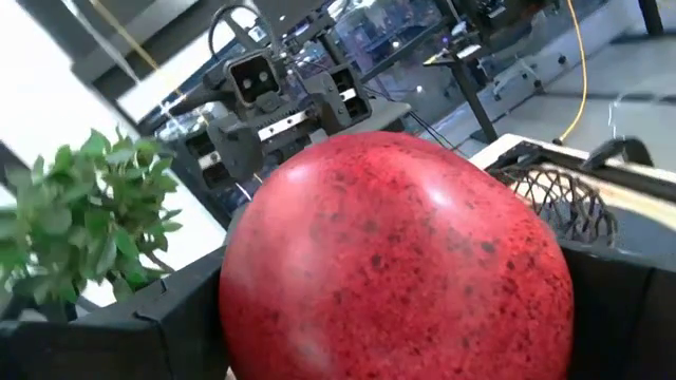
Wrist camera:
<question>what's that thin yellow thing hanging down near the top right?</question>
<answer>it looks like a yellow cable.</answer>
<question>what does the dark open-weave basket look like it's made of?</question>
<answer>thin woven strands, maybe wicker or wire</answer>
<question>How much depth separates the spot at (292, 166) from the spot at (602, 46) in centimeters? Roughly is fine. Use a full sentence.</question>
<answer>How much farther the spot at (602, 46) is than the spot at (292, 166) from the camera: 283 centimetres.</answer>
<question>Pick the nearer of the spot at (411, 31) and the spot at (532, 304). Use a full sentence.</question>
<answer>Between the spot at (411, 31) and the spot at (532, 304), the lens is nearest to the spot at (532, 304).</answer>
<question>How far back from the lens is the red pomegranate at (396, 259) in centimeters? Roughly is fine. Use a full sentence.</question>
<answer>From the lens, the red pomegranate at (396, 259) is about 6 centimetres away.</answer>
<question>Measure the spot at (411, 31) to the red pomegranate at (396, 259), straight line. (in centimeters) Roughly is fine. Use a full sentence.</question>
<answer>A straight line from the spot at (411, 31) to the red pomegranate at (396, 259) would be 373 centimetres long.</answer>
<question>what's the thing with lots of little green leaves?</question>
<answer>it's a leafy plant, though it could be a fake one.</answer>
